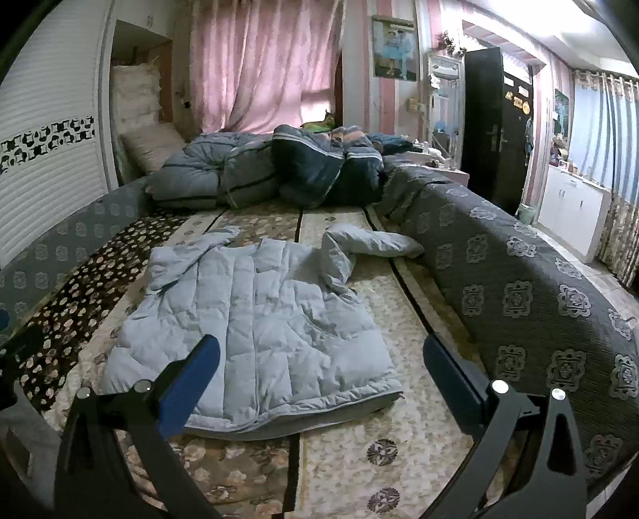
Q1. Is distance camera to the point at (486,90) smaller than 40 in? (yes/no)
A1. no

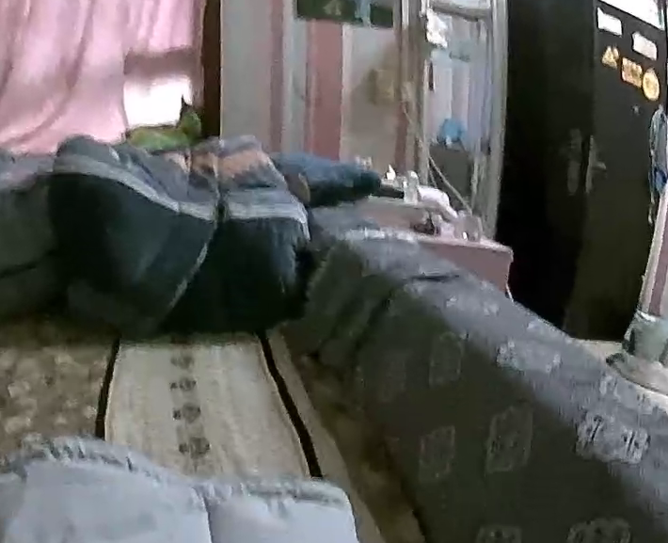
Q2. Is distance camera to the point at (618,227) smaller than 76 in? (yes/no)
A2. no

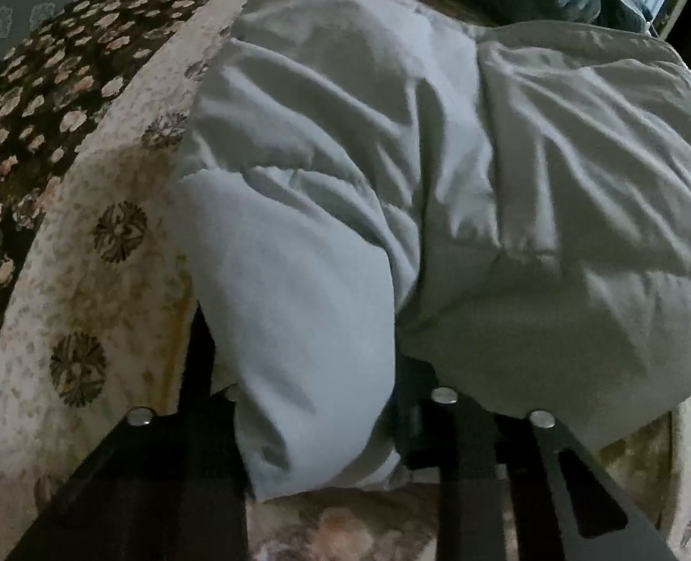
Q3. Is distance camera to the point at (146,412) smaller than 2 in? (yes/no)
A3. no

